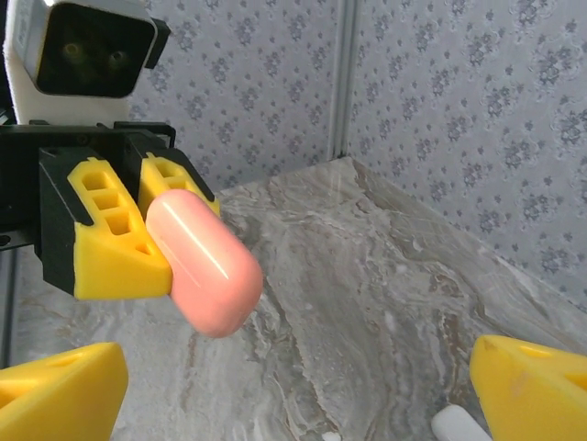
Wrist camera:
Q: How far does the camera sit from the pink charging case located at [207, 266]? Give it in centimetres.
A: 13.0 centimetres
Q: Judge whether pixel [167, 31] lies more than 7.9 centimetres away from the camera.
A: yes
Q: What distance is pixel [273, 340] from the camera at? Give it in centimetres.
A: 46.9 centimetres
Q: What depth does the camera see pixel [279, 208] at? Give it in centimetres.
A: 71.3 centimetres
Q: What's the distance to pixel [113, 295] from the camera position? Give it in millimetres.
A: 142 millimetres
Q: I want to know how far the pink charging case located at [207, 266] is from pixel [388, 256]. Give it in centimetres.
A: 51.1 centimetres
